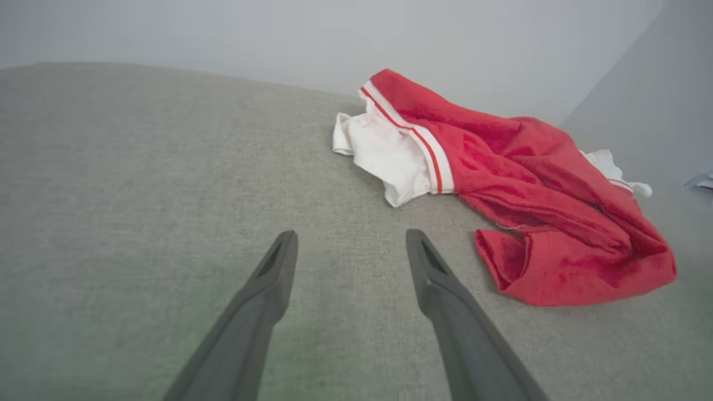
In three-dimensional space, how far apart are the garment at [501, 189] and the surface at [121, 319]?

About 27.2 cm.

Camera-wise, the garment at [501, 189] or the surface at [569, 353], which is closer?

The surface at [569, 353].

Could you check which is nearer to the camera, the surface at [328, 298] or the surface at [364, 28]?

The surface at [328, 298].

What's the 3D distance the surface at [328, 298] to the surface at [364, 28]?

About 44.8 cm.

